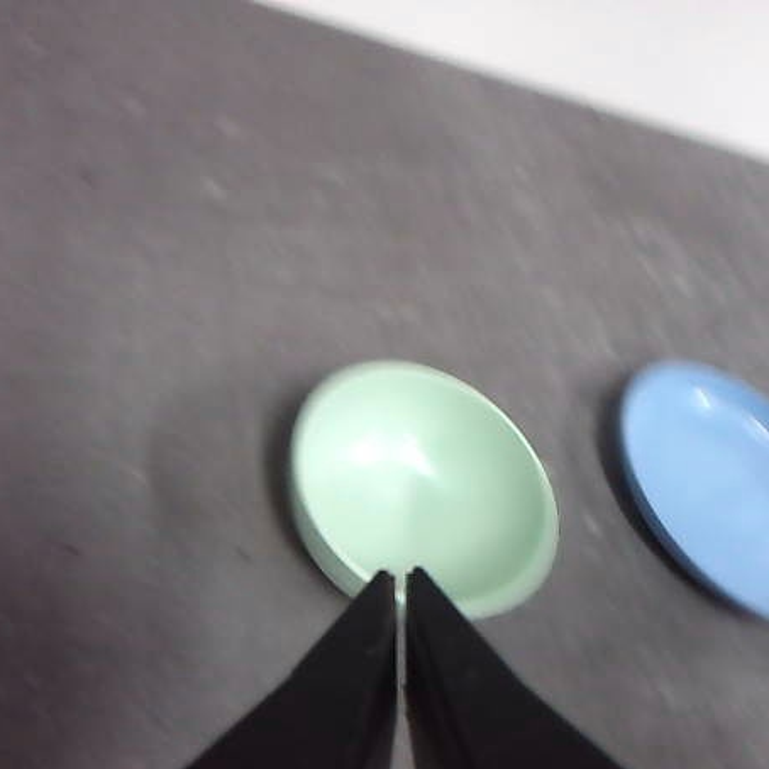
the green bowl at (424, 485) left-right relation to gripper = right
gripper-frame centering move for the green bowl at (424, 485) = right by 1.1 cm, down by 11.5 cm
